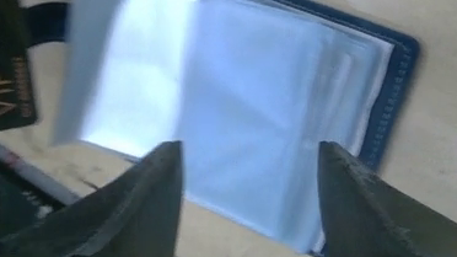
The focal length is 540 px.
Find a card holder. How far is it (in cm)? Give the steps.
Location: (241, 80)
Opposite edges: (67, 41), (384, 154)
Size in pixels = √((384 − 67)² + (154 − 41)²) = 337 px
True size ≈ 14.6 cm
Distance = focal length × true size ÷ size in pixels = 540 × 14.6 ÷ 337 = 23.4 cm
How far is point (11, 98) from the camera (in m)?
0.201
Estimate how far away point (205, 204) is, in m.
0.238
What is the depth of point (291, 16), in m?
0.204
